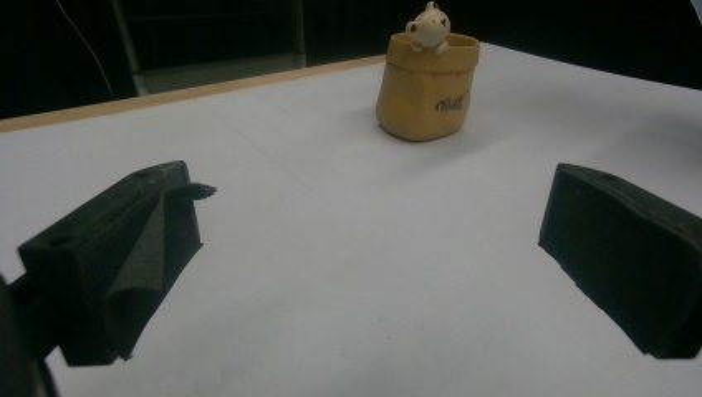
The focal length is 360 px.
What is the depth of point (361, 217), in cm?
31.0
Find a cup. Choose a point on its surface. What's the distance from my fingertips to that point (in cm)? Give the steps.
Where the fingertips would meet: at (367, 183), depth ≈ 10.8 cm
Cup: at (426, 88), depth ≈ 39.1 cm
Ahead = object depth - fingertip depth = 39.1 - 10.8 = 28.3 cm
Right of the fingertips ≈ 7.7 cm
Down from the fingertips ≈ -11.6 cm
Total distance = √(ahead² + right² + down²) = √(28.3² + 7.7² + (-11.6)²) = 31.5 cm
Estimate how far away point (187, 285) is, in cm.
22.9
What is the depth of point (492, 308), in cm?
23.6
